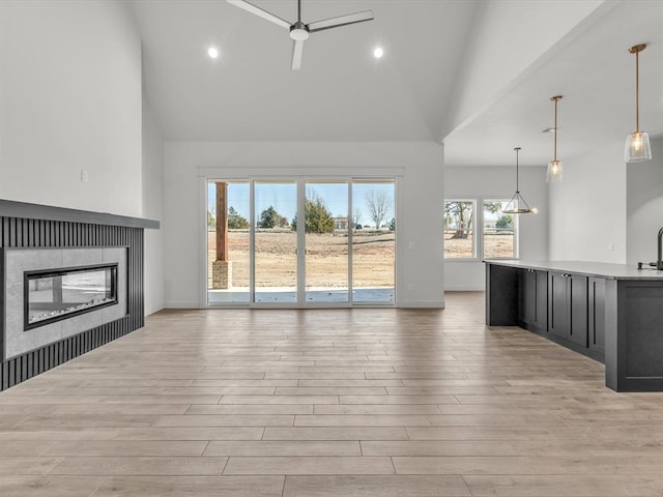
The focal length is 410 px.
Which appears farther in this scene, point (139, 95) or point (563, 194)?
point (563, 194)

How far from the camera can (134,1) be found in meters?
5.39

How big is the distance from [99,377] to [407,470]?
8.96 ft

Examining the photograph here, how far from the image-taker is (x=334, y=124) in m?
6.93

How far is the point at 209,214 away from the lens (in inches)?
285

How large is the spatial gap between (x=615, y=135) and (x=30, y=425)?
27.5 ft

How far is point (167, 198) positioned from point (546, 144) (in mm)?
6830

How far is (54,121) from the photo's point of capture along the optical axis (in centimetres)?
378

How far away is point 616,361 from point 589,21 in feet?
8.59

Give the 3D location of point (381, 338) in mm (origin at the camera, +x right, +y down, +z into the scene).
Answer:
(595, 1061, 4871)

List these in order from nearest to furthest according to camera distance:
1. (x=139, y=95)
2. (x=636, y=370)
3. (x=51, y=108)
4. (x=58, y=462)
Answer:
(x=58, y=462) → (x=636, y=370) → (x=51, y=108) → (x=139, y=95)

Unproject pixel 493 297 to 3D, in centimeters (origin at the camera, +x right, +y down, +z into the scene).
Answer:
(220, 67, 557)

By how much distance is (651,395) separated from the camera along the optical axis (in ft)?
9.96

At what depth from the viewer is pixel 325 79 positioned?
6309 mm

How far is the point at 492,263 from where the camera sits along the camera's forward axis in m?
5.50

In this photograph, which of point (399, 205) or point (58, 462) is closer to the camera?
point (58, 462)

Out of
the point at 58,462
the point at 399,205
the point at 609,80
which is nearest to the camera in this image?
the point at 58,462

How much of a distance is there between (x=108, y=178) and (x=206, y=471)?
3.79 meters

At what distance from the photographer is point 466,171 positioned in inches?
376

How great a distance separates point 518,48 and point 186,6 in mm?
4196

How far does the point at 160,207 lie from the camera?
273 inches

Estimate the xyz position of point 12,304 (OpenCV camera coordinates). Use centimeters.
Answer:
(-255, 45, 330)

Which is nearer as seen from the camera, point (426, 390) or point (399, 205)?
point (426, 390)
